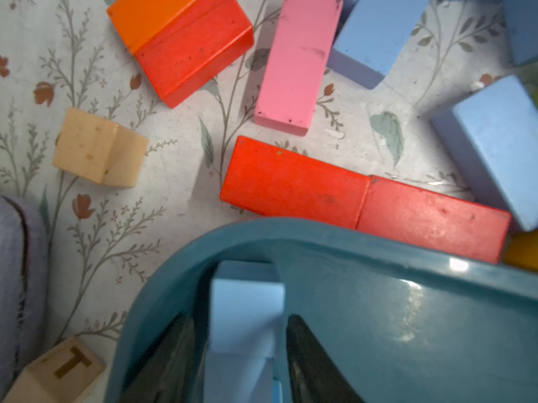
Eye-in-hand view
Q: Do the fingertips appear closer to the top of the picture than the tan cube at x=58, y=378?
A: Yes.
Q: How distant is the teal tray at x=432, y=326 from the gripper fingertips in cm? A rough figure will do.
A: Approximately 9 cm.
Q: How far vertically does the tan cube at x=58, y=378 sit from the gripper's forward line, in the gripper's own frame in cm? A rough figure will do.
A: I'd say 4 cm down.
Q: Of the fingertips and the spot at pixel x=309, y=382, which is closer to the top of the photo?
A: The fingertips are closer to the top edge than the spot at pixel x=309, y=382.
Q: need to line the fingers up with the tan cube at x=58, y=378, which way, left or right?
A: From what I can see, left.
